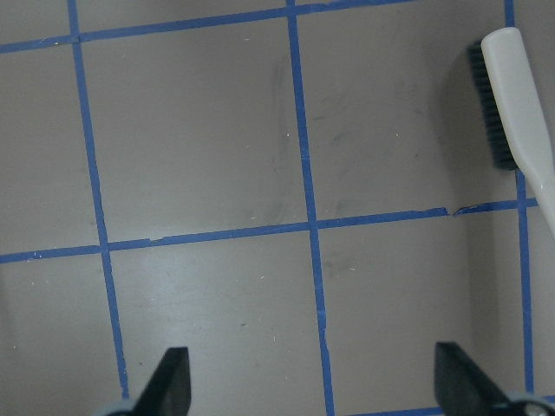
**Question:** how far is the hand from the smooth cream-white plastic handle at the finger tips
A: 37.8 centimeters
B: 18.9 centimeters
**Answer:** A

